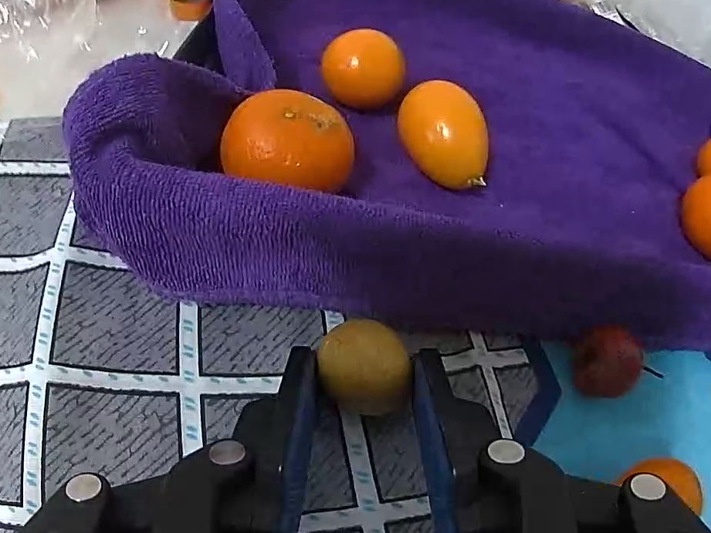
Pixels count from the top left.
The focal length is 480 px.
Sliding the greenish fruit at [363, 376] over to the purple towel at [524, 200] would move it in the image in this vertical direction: up.
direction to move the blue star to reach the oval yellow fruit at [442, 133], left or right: left
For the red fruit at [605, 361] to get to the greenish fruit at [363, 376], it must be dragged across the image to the left.
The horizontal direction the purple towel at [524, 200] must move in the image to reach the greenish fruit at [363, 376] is left.
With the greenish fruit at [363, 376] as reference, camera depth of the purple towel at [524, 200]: farther.
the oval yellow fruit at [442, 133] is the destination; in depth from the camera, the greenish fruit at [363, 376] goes farther
